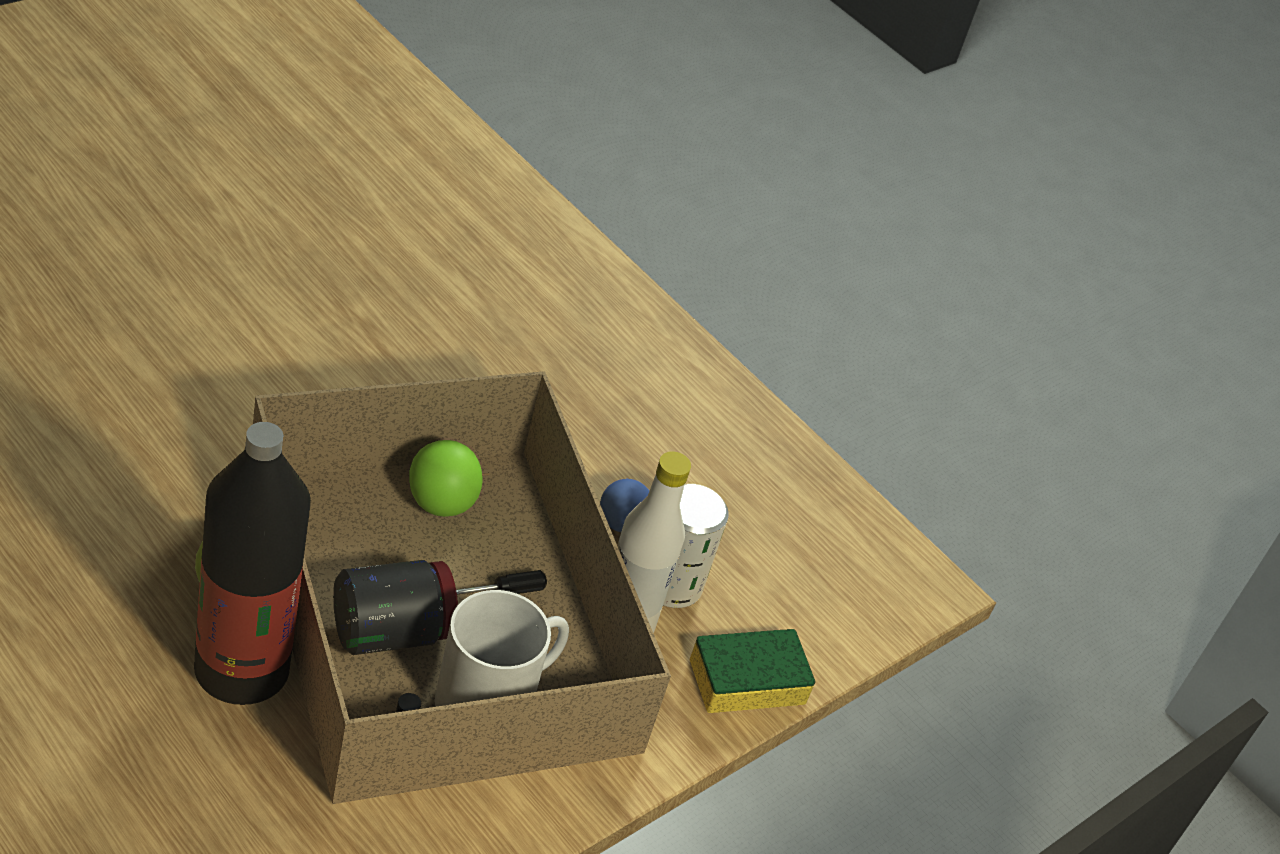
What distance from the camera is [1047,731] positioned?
2.999 meters

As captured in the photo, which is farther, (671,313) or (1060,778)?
(1060,778)

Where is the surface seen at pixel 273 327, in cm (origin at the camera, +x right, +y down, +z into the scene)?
(-40.6, -11.0, 214.4)

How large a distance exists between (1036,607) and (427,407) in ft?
4.977

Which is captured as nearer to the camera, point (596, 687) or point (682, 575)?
point (596, 687)

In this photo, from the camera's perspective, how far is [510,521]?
200.7 centimetres

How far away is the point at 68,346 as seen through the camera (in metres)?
2.060

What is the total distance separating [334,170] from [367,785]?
35.76 inches

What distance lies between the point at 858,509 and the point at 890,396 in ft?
4.529

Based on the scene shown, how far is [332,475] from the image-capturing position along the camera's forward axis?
2.002 meters

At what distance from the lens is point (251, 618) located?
169.5 centimetres

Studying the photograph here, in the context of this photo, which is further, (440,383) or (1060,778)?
(1060,778)

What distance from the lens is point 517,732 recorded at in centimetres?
173.8

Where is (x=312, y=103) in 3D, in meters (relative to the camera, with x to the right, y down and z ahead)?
(-0.414, -0.409, 2.448)

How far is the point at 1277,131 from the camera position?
14.479ft

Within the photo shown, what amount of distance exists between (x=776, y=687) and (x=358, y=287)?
0.702 meters

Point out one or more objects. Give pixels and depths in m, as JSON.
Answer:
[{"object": "screwdriver", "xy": [514, 583], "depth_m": 1.922}, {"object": "sponge", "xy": [751, 670], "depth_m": 1.886}]

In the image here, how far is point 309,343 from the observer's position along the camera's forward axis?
84.17 inches
